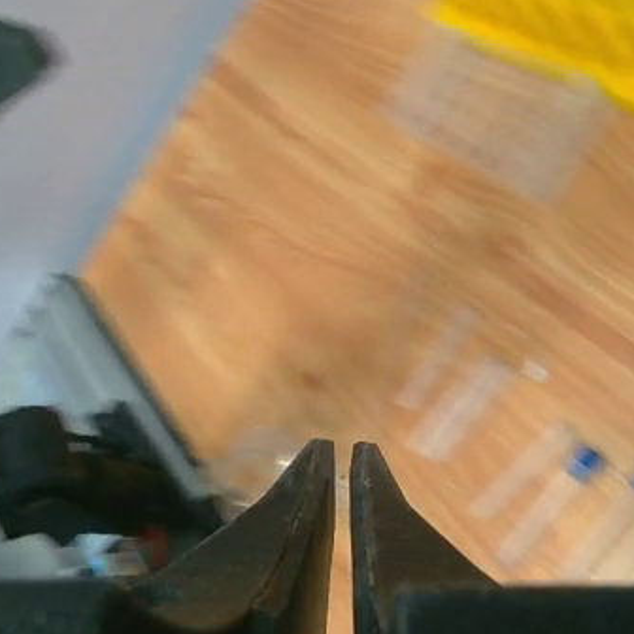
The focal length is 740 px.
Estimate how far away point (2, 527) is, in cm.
49.3
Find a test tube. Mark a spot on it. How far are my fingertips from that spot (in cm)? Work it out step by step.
Where the fingertips would meet: pixel (341, 460), depth ≈ 14.9 cm
Test tube: pixel (587, 461), depth ≈ 40.3 cm
Ahead = object depth - fingertip depth = 40.3 - 14.9 = 25.4 cm
Right of the fingertips ≈ 12.4 cm
Down from the fingertips ≈ 3.4 cm
Distance = √(ahead² + right² + down²) = √(25.4² + 12.4² + 3.4²) = 28.5 cm
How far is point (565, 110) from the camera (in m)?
0.462
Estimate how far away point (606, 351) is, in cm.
41.4
